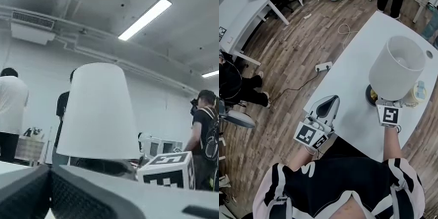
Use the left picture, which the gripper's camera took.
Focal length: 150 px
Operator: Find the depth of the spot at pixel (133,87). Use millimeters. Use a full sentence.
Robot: Seen from the camera, the spot at pixel (133,87) lies at a depth of 4300 mm.
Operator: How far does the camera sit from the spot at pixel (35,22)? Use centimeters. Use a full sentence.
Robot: The camera sees the spot at pixel (35,22) at a depth of 229.7 cm.
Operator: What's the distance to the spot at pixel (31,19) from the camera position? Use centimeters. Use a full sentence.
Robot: In this image, the depth of the spot at pixel (31,19) is roughly 225.2 cm.
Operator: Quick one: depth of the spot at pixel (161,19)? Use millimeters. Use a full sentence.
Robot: The spot at pixel (161,19) has a depth from the camera of 3181 mm.
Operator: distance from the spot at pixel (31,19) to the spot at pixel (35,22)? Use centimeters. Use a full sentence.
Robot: distance from the spot at pixel (31,19) to the spot at pixel (35,22) is roughly 8.4 cm
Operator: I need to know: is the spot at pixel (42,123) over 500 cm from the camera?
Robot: no
